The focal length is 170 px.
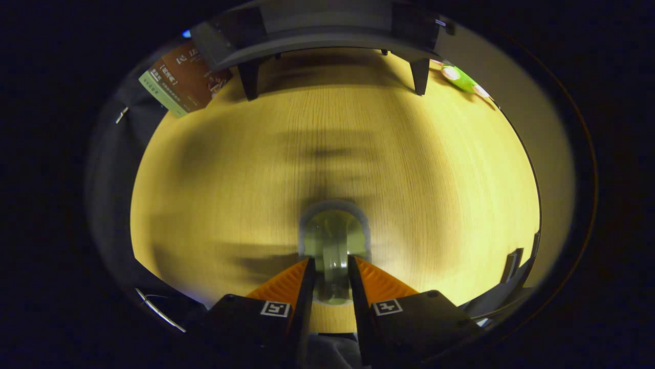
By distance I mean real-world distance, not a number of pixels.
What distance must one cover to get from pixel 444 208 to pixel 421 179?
0.047 m

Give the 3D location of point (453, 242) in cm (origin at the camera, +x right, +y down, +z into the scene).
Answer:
(13.9, 6.7, 14.8)

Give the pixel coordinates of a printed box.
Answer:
(179,82)

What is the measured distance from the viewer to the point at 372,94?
208 millimetres

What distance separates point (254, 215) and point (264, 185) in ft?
0.128

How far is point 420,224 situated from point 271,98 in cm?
28.6

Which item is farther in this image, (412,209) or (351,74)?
(351,74)

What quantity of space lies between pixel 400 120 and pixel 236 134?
226 millimetres

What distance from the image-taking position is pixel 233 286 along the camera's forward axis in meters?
0.142

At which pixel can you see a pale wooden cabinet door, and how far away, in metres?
(332, 154), 0.181 metres

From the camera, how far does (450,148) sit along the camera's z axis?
0.587ft

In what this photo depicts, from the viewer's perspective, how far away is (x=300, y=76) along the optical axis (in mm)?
230

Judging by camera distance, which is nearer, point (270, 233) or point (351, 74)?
point (270, 233)

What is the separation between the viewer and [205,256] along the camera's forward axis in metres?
0.152

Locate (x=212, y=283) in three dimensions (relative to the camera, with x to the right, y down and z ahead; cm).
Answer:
(-15.4, 13.6, 14.1)

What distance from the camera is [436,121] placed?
0.630 feet

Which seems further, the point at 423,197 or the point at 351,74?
the point at 351,74

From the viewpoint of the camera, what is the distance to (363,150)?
181mm

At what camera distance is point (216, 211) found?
0.548 feet
